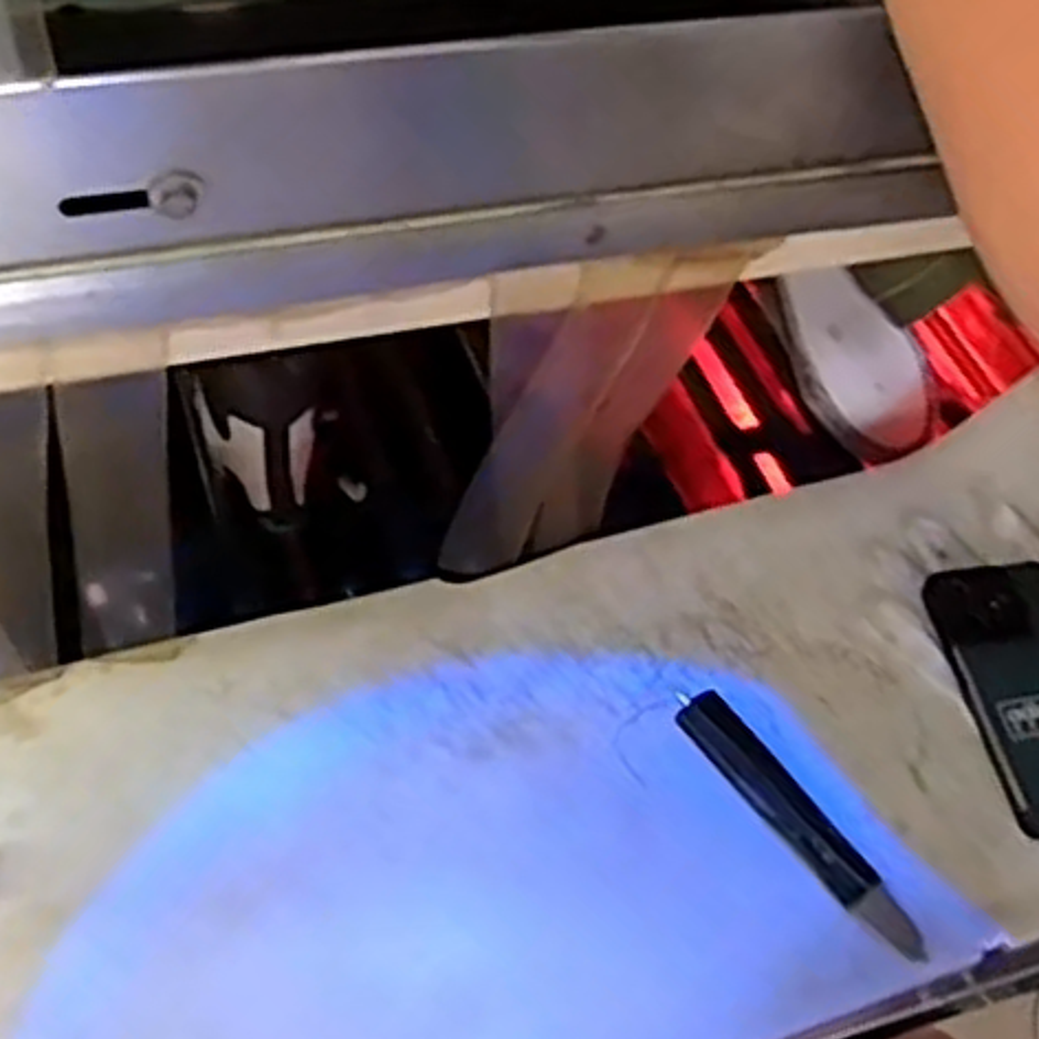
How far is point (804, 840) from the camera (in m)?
0.658
